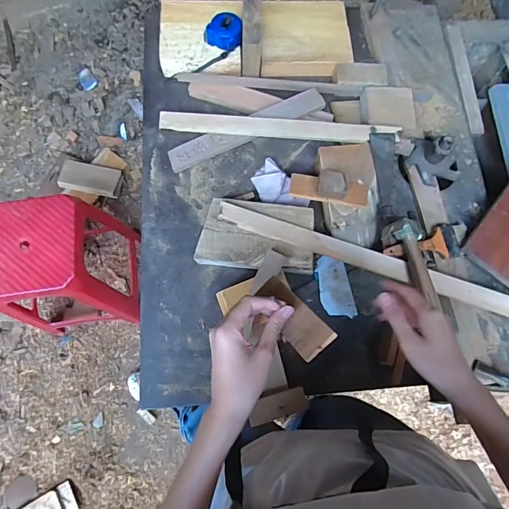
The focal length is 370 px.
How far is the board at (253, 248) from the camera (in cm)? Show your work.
Opposite edges: (196, 244), (313, 256)
Actual size: about 19.8 cm
Apparent size = sqrt((313 - 196)^2 + (256 - 244)^2) = 118 px
Depth = focal length * actual size / apparent size = 370 * 19.8 / 118 = 62.1 cm
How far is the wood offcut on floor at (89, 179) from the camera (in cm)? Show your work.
Opposite edges: (59, 172), (121, 184)
Actual size: about 24.3 cm
Apparent size = sqrt((121 - 59)^2 + (184 - 172)^2) = 63 px
Depth = focal length * actual size / apparent size = 370 * 24.3 / 63 = 142.7 cm
